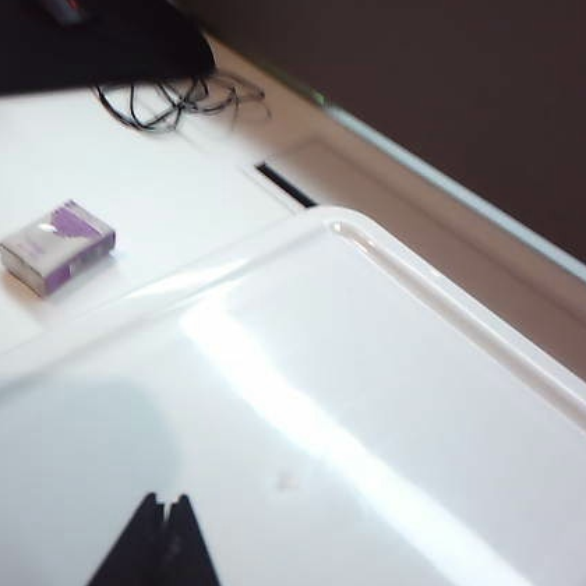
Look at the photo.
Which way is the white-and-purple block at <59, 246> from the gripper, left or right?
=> left
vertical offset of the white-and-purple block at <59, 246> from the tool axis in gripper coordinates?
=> 157 mm down
